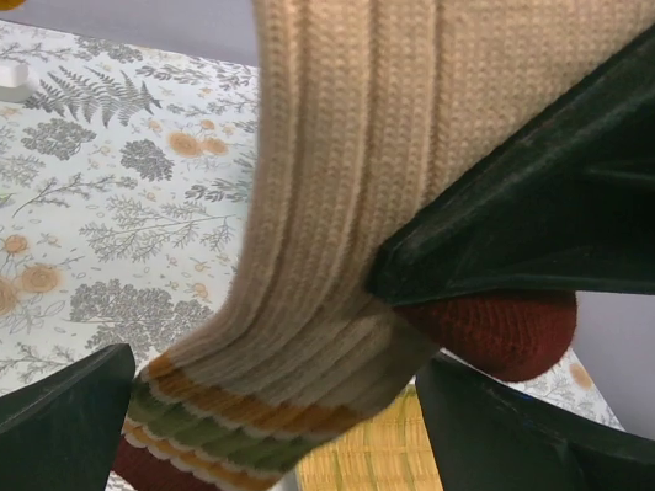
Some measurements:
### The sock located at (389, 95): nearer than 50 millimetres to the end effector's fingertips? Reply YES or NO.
NO

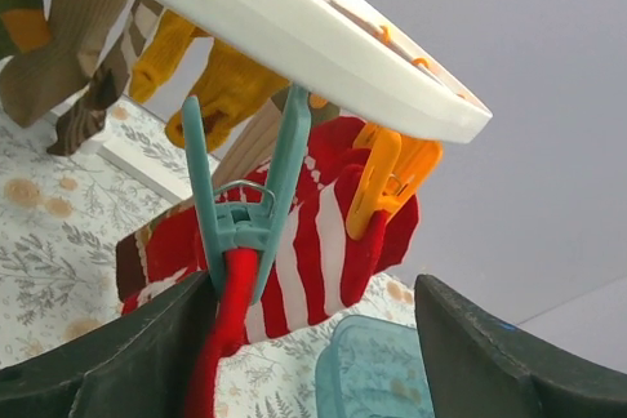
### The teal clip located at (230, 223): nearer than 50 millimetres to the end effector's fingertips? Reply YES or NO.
YES

